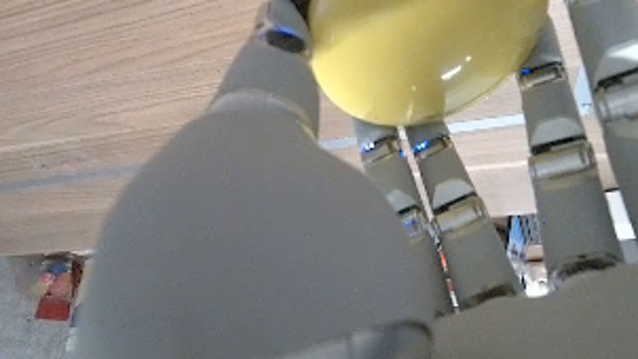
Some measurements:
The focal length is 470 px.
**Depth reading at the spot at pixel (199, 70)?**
Roughly 16 inches.

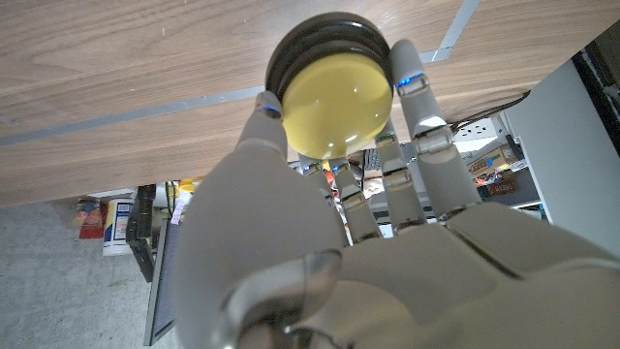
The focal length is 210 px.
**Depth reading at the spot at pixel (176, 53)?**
Roughly 9 inches.

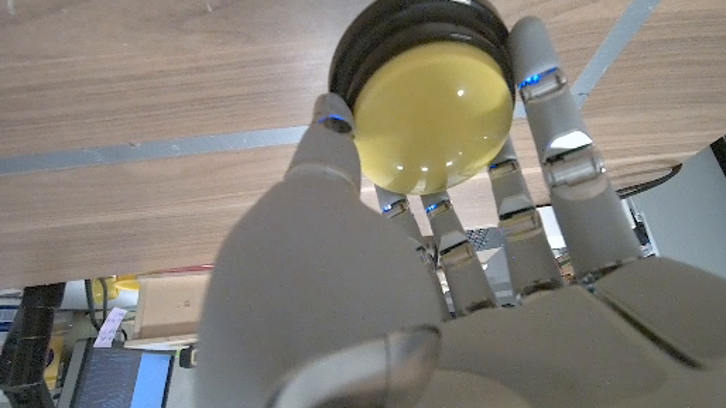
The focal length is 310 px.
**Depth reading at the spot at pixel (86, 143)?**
Roughly 10 inches.

